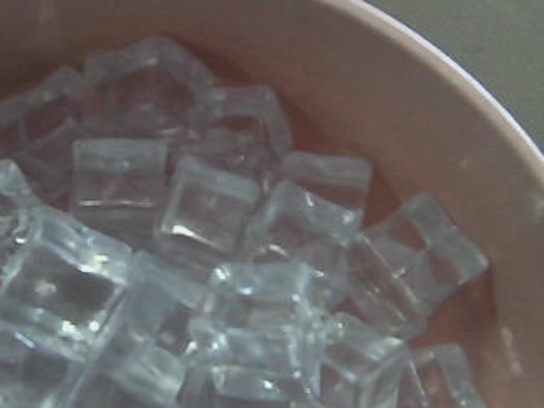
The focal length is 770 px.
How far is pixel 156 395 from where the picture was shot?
0.169m

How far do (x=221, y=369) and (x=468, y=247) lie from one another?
0.200 ft

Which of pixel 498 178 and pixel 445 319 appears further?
pixel 445 319

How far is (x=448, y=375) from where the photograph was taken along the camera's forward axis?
190 mm

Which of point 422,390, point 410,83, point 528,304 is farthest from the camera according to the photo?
point 422,390

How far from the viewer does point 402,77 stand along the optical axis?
150 mm

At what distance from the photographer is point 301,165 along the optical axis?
0.608 feet

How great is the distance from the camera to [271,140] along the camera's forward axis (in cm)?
18.5

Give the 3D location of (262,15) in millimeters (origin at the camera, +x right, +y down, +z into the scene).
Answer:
(-2, -37, 150)

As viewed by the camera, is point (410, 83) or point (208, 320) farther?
point (208, 320)

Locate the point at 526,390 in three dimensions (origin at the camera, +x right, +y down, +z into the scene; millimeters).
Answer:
(55, 41, 177)

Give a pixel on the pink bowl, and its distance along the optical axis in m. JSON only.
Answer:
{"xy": [310, 12], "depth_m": 0.143}

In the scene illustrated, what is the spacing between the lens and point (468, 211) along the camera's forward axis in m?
0.171

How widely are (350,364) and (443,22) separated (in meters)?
0.114

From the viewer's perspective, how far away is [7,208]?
0.173m

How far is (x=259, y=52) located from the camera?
16.7cm

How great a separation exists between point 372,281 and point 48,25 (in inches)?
3.71

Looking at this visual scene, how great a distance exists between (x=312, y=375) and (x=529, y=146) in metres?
0.070
